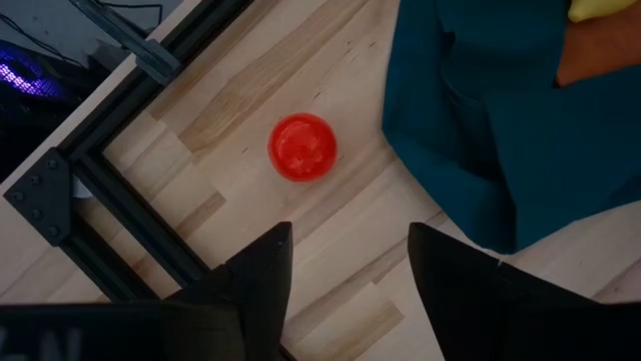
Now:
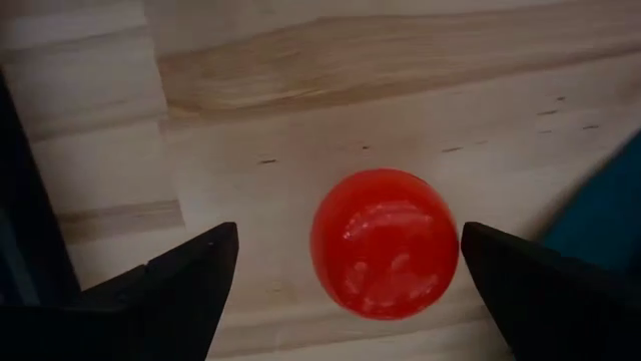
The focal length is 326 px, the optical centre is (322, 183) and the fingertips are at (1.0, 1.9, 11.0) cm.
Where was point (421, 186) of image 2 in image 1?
[302, 114]
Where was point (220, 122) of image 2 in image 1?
[216, 146]
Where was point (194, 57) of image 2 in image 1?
[191, 127]
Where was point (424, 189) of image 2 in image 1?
[303, 114]
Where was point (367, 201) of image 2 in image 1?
[280, 130]
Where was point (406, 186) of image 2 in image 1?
[293, 117]
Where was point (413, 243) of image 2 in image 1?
[306, 136]
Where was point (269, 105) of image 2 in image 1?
[231, 126]
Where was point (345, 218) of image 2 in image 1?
[275, 142]
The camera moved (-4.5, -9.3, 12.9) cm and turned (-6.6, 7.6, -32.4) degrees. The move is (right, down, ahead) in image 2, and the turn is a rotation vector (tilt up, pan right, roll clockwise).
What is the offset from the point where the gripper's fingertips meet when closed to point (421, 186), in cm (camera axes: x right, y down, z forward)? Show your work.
In image 1: (302, 114)
Lens distortion: small
Without the rotation = (302, 114) rotated by (6.6, -7.6, 32.4) degrees = (312, 63)
Parallax in y = 63 − 186 = -123 px
Pixels from centre = 63 − 183 = -120 px
Depth = (focal length × move down − pixels from centre × move ahead) ÷ parallax = (326 × (-9.3) − (-120) × 12.9) ÷ (-123) = (-3031.8 − (-1548)) ÷ (-123) = -1483.8 ÷ (-123) = 12.1 cm
Right of the camera = (x − centre x) × depth ÷ focal length = (421 − 322) × 12.1 ÷ 326 = 3.7 cm
Down from the camera = (y − centre y) × depth ÷ focal length = (186 − 183) × 12.1 ÷ 326 = 0.1 cm
From the fingertips = (right, down, depth) − fingertips = (3.7, 0.1, 12.1) − (1.0, 1.9, 11.0) = (2.7, -1.8, 1.1) cm
Would closing now pinch that exact spot? no
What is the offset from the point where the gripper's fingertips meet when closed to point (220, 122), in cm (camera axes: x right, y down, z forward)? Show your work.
In image 1: (216, 146)
Lens distortion: small
Without the rotation = (216, 146) rotated by (6.6, -7.6, 32.4) degrees = (215, 38)
Parallax in y = 38 − 122 = -84 px
Pixels from centre = 38 − 183 = -145 px
Depth = (focal length × move down − pixels from centre × move ahead) ÷ parallax = (326 × (-9.3) − (-145) × 12.9) ÷ (-84) = (-3031.8 − (-1870.5)) ÷ (-84) = -1161.3 ÷ (-84) = 13.8 cm
Right of the camera = (x − centre x) × depth ÷ focal length = (220 − 322) × 13.8 ÷ 326 = -4.3 cm
Down from the camera = (y − centre y) × depth ÷ focal length = (122 − 183) × 13.8 ÷ 326 = -2.6 cm
From the fingertips = (right, down, depth) − fingertips = (-4.3, -2.6, 13.8) − (1.0, 1.9, 11.0) = (-5.3, -4.5, 2.8) cm
Would closing now pinch that exact spot? no
